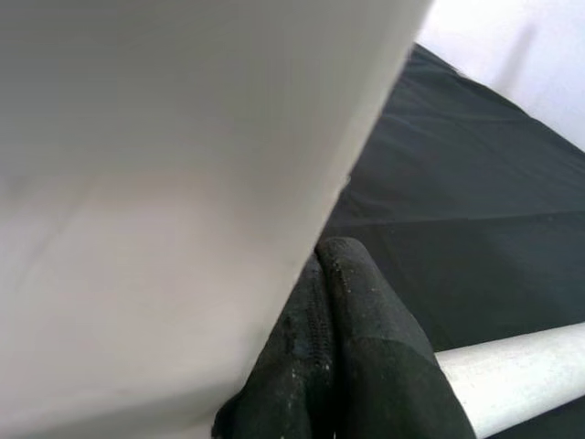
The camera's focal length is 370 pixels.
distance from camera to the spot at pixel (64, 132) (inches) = 3
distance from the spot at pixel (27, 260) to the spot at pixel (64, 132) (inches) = 1
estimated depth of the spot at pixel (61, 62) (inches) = 3
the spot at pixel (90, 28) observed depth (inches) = 3
